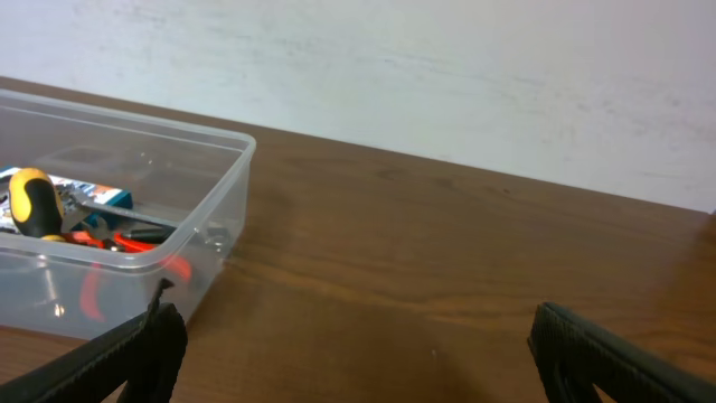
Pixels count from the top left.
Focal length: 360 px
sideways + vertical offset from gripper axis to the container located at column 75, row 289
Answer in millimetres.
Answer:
161 mm left, 61 mm down
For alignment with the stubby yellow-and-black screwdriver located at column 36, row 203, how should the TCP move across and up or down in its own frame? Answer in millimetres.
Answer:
239 mm left, 42 mm down
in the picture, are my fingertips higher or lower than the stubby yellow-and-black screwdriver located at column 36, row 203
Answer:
lower
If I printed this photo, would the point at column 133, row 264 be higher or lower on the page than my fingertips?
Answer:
higher
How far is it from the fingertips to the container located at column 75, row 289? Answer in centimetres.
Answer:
19.6 cm
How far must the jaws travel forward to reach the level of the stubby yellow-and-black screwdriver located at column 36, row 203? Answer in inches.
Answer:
6.7 in
